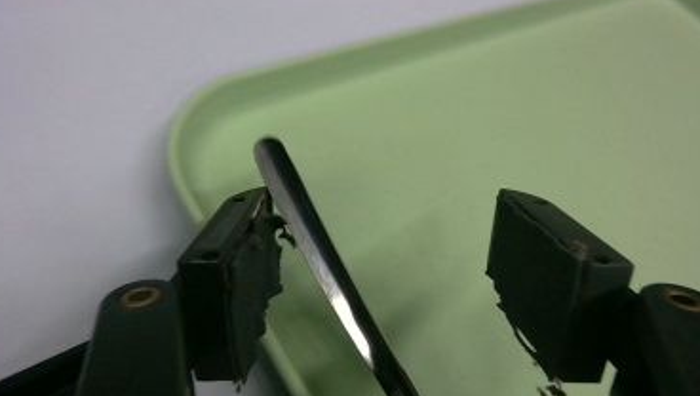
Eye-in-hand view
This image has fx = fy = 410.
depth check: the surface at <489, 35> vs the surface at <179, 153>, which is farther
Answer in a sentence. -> The surface at <489, 35> is more distant.
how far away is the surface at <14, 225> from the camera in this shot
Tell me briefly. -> Maybe 0.11 meters.
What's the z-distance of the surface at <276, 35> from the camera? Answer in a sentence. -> The surface at <276, 35> sits about 0.18 meters away.
